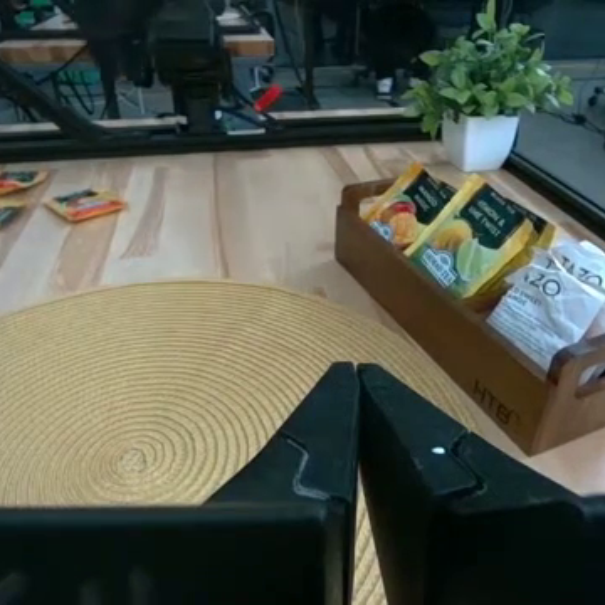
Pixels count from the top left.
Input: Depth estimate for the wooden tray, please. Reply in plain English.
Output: Roughly 11 inches.
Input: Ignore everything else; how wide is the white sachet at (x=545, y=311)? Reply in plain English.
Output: 2 inches wide.
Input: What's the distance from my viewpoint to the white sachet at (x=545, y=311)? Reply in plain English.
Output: About 12 inches from the camera.
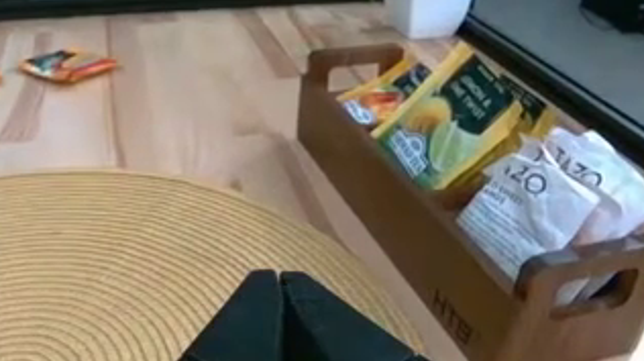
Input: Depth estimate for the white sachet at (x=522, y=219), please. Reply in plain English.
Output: Roughly 11 inches.
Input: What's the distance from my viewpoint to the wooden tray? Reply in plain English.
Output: About 11 inches from the camera.
